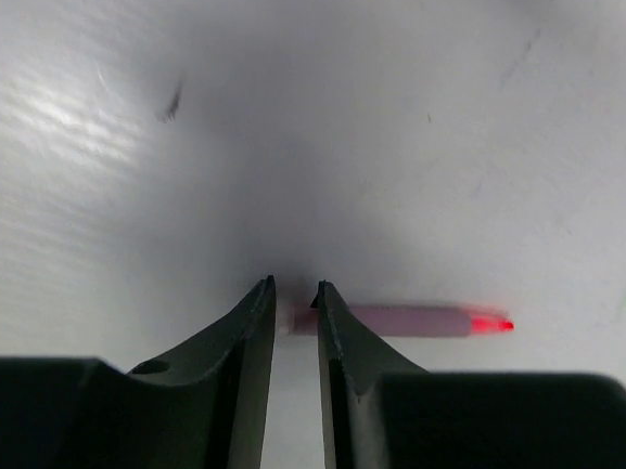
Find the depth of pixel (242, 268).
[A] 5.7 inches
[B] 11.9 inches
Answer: A
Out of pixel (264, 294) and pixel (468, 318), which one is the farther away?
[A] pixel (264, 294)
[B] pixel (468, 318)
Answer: B
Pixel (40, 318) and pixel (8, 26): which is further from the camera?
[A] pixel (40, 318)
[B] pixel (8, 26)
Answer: A
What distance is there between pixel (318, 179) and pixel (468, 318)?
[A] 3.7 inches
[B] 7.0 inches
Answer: A
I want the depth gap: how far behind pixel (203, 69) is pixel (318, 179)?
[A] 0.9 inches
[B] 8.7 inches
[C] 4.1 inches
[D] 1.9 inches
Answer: A
